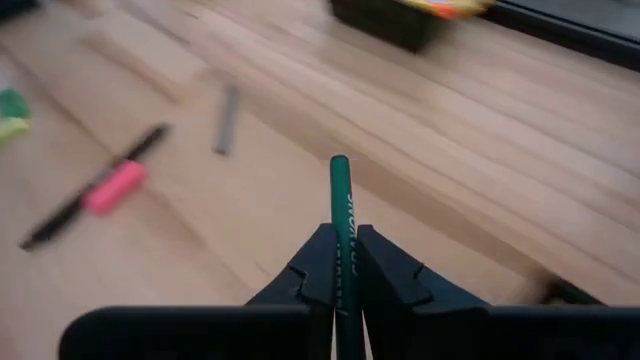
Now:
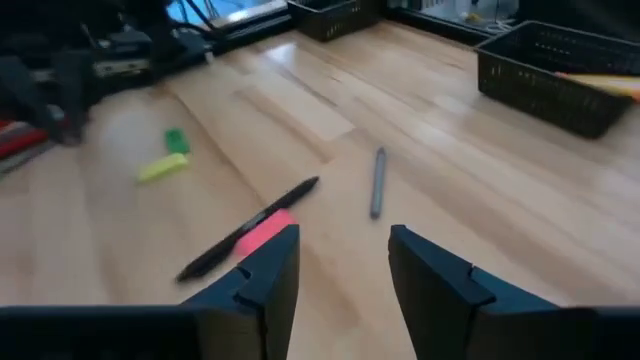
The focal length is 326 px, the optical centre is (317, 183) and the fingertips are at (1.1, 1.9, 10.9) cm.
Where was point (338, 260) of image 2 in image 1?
[187, 199]
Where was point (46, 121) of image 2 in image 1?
out of view
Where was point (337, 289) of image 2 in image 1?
[185, 224]
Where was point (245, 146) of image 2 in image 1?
[92, 100]
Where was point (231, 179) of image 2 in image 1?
[78, 136]
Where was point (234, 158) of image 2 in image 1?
[79, 114]
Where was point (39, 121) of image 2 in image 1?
out of view
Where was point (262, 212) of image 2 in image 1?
[108, 165]
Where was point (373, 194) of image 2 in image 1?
[223, 133]
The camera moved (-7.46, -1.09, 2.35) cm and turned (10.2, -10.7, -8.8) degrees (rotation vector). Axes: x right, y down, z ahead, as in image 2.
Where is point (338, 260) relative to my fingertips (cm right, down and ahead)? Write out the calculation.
Match in image 1: (187, 199)
Lens distortion: small
Without the rotation = (187, 199) rotated by (-10.2, 10.7, 8.8) degrees = (246, 241)
Disparity in x = 246 − 338 = -92 px
Pixels from centre = 246 − 317 = -71 px
Depth = (focal length × move right − pixels from centre × move ahead) ÷ disparity = (326 × (-7.46) − (-71) × 2.35) ÷ (-92) = (-2431.96 − (-166.85)) ÷ (-92) = -2265.11 ÷ (-92) = 24.6 cm
Right of the camera = (x − centre x) × depth ÷ focal length = (338 − 317) × 24.6 ÷ 326 = 1.6 cm
Down from the camera = (y − centre y) × depth ÷ focal length = (260 − 183) × 24.6 ÷ 326 = 5.8 cm
From the fingertips = (right, down, depth) − fingertips = (1.6, 5.8, 24.6) − (1.1, 1.9, 10.9) = (0.5, 3.9, 13.7) cm
Between the fingers? no
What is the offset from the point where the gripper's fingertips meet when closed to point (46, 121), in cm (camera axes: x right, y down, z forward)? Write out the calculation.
Match in image 1: out of view, so can't triangulate
Estimated depth ≈ 24.4 cm
Right of the camera ≈ -20.6 cm
Down from the camera ≈ -4.7 cm
From the fingertips = (right, down, depth) − fingertips = (-20.6, -4.7, 24.4) − (1.1, 1.9, 10.9) = (-21.7, -6.6, 13.5) cm
Between the fingers? no
